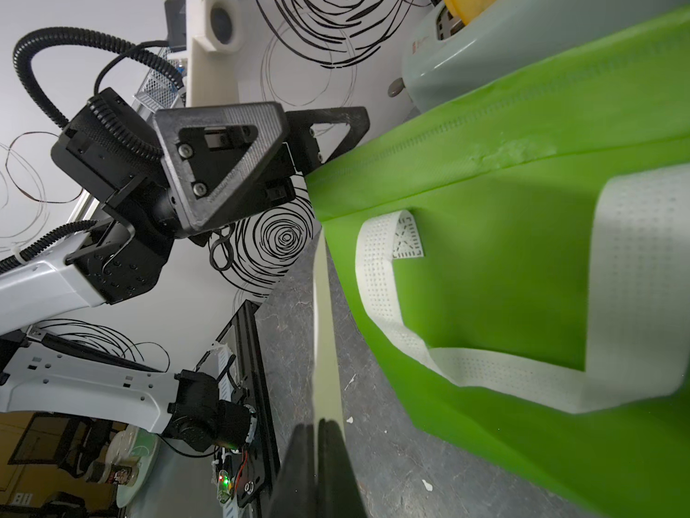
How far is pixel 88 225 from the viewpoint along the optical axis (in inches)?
11.52

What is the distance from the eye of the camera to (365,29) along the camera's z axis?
612 millimetres

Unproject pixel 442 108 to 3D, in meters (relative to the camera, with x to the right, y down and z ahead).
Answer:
(0.044, -0.064, 0.149)

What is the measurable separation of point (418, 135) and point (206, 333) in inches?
30.14

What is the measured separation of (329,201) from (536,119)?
12.4 cm

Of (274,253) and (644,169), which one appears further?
(274,253)

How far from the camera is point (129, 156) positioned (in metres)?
0.227

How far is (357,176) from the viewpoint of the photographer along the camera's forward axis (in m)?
0.197

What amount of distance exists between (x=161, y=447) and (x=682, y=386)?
920 mm

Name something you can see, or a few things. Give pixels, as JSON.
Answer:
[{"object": "white receipt", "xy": [324, 315]}]

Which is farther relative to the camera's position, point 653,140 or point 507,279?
point 507,279

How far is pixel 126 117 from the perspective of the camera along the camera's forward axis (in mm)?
223

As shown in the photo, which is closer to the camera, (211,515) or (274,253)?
(211,515)

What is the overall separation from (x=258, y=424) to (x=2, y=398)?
324mm

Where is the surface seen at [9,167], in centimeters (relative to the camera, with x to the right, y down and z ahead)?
(-58.7, -14.9, 48.7)

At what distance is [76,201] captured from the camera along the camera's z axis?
0.542 metres

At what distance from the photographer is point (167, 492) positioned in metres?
0.613

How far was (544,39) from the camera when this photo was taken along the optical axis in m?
0.295
